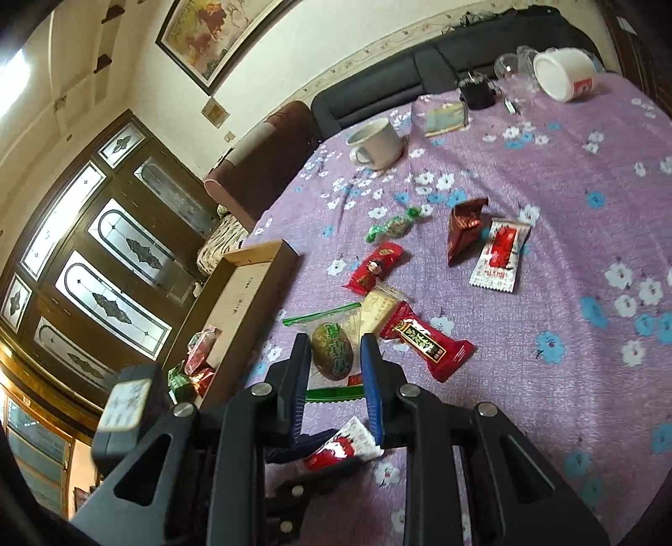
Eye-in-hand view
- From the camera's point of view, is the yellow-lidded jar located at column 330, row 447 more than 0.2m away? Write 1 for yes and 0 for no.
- This image doesn't seem to have a yellow-lidded jar in it.
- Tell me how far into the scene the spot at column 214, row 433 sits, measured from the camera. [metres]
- approximately 0.064m
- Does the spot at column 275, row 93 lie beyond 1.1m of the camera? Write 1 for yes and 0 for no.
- 1
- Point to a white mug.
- column 375, row 142
